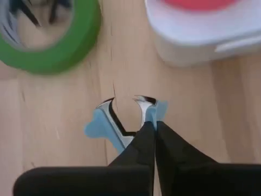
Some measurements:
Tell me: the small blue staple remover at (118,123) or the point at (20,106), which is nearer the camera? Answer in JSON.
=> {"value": "small blue staple remover at (118,123)"}
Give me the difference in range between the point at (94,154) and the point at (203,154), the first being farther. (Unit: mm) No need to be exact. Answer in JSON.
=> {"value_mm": 113}
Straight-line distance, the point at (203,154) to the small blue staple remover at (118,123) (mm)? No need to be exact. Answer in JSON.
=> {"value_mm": 86}
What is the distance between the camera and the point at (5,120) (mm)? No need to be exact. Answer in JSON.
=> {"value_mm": 195}
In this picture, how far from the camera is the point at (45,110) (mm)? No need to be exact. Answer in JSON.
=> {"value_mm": 189}
